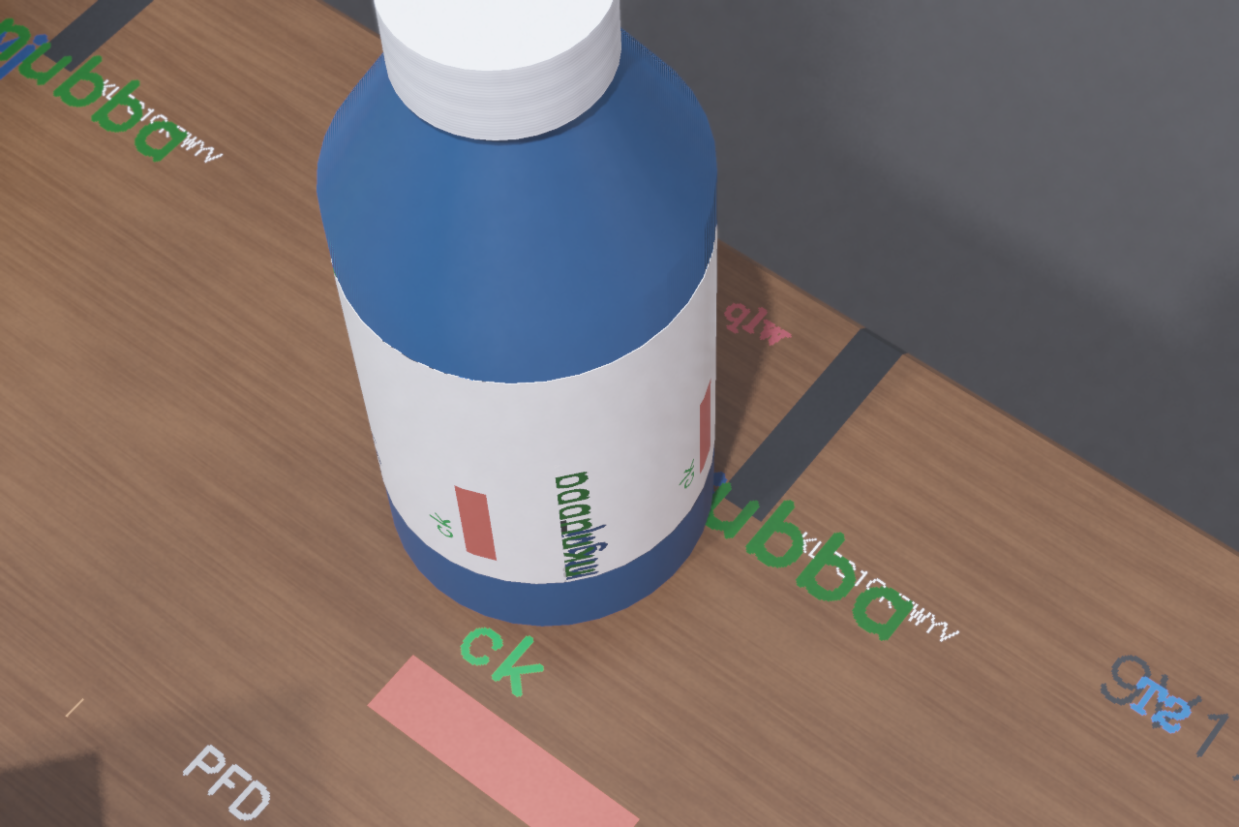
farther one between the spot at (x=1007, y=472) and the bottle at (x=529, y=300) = the spot at (x=1007, y=472)
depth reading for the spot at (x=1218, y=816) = 341 millimetres
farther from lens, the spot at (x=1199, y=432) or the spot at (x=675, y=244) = the spot at (x=1199, y=432)
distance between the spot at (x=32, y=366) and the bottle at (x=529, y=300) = 138 millimetres
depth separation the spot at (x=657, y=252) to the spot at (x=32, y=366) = 99 millimetres
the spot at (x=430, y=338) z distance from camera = 295 millimetres
